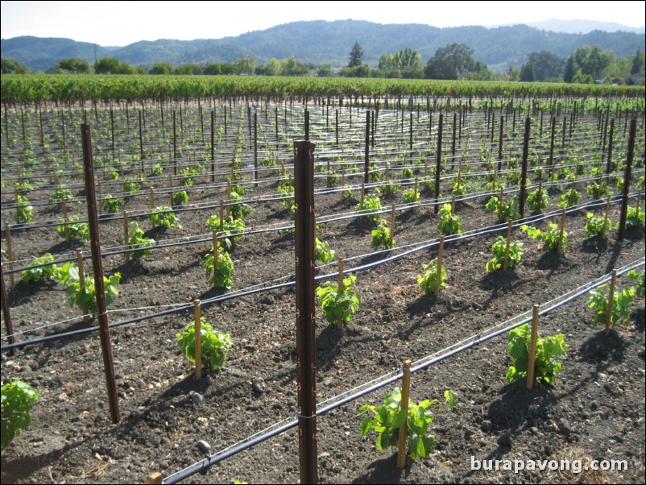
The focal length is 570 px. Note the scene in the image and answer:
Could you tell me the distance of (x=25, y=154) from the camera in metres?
22.2

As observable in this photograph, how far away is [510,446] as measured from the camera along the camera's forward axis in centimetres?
482

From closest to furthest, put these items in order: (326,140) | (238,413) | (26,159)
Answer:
(238,413) < (26,159) < (326,140)

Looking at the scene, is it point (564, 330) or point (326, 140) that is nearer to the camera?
point (564, 330)

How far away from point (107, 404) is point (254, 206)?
367 inches

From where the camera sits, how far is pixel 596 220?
1113 cm

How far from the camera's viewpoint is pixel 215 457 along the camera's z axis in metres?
3.66

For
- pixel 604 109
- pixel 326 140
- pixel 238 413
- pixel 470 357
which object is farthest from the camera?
pixel 604 109

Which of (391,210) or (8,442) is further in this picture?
(391,210)

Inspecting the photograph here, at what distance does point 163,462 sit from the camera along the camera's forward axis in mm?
4551

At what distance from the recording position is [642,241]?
36.8 ft

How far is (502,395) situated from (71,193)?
1285cm

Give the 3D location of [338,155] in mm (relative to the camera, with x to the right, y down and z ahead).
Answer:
(551, -3038, 19984)

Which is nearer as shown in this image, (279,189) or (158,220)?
(158,220)

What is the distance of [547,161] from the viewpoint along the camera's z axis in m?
20.8

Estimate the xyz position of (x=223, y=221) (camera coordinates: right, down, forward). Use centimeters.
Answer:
(-192, -41, 1097)

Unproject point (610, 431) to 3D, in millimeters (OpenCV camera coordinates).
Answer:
(2575, 1689, 5094)

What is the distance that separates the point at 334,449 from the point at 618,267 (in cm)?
699

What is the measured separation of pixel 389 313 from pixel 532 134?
24.5 m

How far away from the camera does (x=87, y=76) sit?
6209 cm

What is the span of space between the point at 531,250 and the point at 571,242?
1086 mm

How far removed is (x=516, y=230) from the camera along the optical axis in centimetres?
1222

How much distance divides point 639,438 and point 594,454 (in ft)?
1.74
